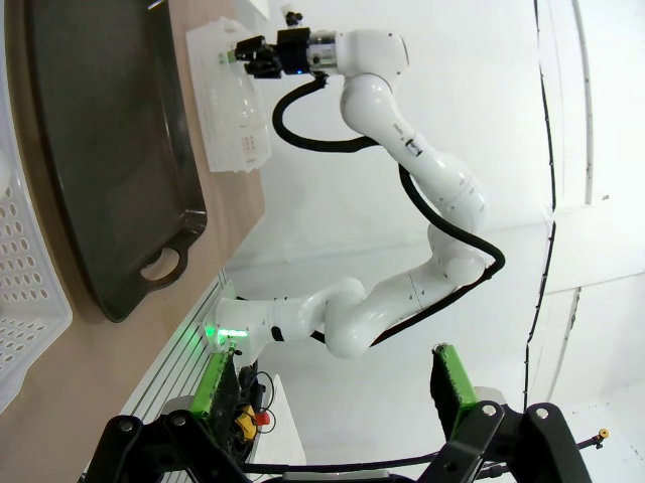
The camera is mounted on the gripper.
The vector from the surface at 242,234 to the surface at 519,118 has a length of 124 cm.
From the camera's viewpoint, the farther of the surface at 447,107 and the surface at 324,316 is the surface at 447,107.
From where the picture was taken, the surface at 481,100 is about 131 cm away.
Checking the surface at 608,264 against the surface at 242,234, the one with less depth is the surface at 242,234.
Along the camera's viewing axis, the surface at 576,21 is 108 cm out.
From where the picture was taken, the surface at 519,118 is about 131 cm away.
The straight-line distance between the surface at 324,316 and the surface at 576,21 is 161 cm.
